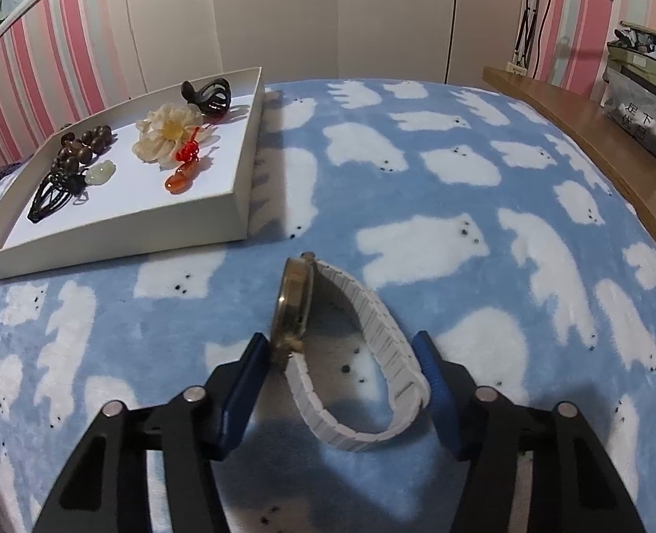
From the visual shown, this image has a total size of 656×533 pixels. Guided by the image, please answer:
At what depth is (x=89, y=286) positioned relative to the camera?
145 mm

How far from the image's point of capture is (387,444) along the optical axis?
9.8 cm

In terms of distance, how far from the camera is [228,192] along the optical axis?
0.134 metres

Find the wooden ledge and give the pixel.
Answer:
(627, 145)

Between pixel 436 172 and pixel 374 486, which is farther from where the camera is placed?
pixel 436 172

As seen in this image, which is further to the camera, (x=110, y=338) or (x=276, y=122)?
(x=276, y=122)

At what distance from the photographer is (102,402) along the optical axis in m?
0.103

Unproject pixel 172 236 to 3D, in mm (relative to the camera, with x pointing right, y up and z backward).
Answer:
(-87, 16, -149)

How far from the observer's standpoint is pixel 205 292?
14.3 cm

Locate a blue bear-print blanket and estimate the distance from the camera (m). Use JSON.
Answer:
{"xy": [434, 183], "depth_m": 0.185}

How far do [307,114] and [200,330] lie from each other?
0.218 meters

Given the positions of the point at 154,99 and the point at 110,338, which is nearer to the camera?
the point at 110,338

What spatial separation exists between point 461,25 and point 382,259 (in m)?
1.103

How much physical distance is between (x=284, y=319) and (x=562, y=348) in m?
0.137

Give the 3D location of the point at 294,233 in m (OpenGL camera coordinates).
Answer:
(-0.019, 0.019, -0.165)

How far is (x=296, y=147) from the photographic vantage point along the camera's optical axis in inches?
8.55

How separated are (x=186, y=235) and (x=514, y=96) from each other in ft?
1.801

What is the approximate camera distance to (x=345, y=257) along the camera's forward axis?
15.3 centimetres

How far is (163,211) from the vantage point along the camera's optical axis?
13.4 cm
